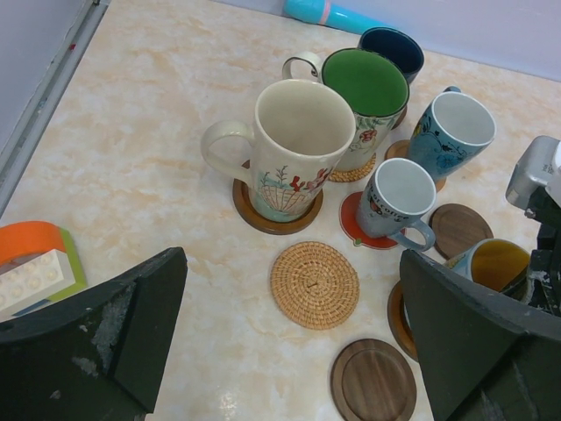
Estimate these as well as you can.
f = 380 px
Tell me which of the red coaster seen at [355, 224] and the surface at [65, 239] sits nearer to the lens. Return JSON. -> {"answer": "surface at [65, 239]"}
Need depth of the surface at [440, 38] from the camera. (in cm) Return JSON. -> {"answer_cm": 66.0}
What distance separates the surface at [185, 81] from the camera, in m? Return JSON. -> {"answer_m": 0.526}
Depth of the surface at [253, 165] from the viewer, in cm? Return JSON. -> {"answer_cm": 36.9}
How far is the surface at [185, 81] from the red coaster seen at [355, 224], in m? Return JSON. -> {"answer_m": 0.304}
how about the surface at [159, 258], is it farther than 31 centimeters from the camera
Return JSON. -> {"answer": false}
